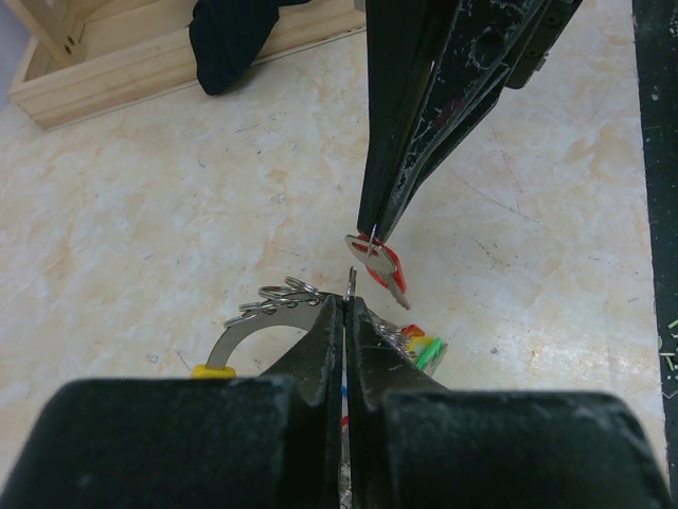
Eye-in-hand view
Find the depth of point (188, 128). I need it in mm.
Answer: 421
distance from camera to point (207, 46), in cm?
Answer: 40.5
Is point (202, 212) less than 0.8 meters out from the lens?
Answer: Yep
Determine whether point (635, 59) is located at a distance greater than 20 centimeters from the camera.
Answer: Yep
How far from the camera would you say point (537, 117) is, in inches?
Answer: 13.0
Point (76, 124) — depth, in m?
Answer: 0.470
